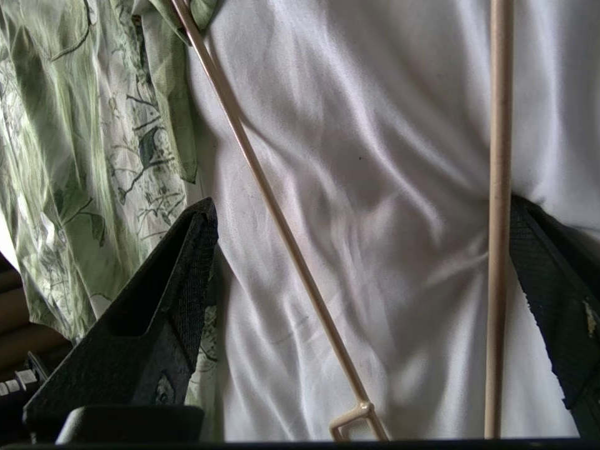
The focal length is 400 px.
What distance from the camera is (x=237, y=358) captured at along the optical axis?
207mm

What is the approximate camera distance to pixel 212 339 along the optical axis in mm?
222

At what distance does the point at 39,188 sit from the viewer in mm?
424

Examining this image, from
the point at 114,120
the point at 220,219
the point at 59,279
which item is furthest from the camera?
the point at 59,279

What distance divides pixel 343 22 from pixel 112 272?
0.25 m

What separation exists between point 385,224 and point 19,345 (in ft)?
4.71

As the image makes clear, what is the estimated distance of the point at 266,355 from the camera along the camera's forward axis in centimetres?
18.4

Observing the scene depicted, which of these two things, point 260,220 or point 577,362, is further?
point 260,220

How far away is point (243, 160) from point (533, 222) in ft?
0.35

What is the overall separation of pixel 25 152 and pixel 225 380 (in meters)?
0.35

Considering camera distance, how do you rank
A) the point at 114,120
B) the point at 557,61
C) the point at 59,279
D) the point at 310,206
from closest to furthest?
the point at 557,61 → the point at 310,206 → the point at 114,120 → the point at 59,279

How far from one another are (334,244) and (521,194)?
0.06 metres

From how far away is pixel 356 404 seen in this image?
142 millimetres

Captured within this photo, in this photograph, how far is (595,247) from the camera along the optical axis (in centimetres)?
7.5

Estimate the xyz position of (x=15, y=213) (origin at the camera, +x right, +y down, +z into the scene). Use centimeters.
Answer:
(-37.2, -1.5, 55.3)

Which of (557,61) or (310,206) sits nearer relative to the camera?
(557,61)

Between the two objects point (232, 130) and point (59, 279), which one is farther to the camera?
point (59, 279)

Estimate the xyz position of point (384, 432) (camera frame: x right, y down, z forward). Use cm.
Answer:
(3.0, 7.3, 13.9)

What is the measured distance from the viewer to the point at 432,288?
0.11 m

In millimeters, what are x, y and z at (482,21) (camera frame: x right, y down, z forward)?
(38, -43, 81)

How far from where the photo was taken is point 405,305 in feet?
0.38

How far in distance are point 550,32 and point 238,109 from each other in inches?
4.08

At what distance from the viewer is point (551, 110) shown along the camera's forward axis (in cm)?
7.6
